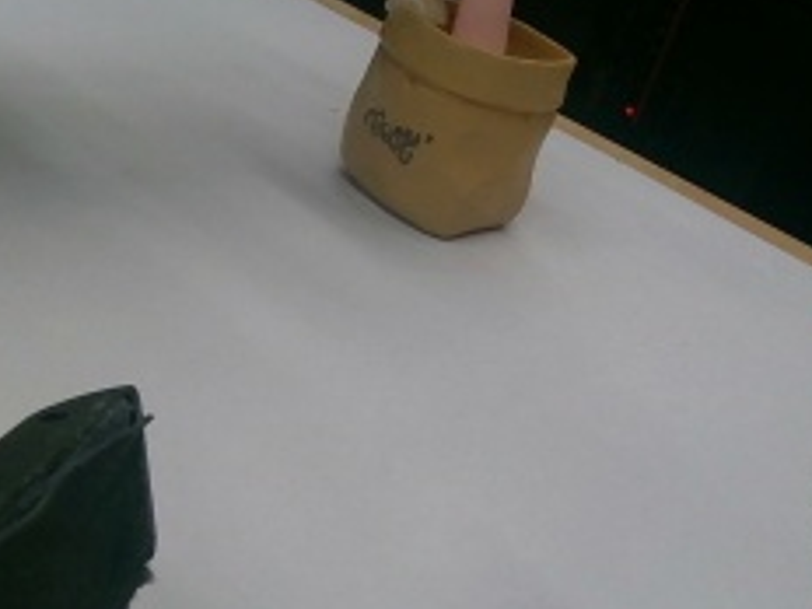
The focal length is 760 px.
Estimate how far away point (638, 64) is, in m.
1.843
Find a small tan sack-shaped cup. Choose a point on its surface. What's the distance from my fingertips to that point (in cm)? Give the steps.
Where the fingertips would meet: pixel (485, 411), depth ≈ 11.2 cm
Small tan sack-shaped cup: pixel (456, 106), depth ≈ 28.6 cm
Forward = object depth - fingertip depth = 28.6 - 11.2 = 17.4 cm
Right of the fingertips ≈ 0.3 cm
Down from the fingertips ≈ -10.4 cm
Straight-line distance = √(forward² + right² + down²) = √(17.4² + 0.3² + (-10.4)²) = 20.3 cm
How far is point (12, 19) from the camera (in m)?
0.391
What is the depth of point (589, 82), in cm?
188.1
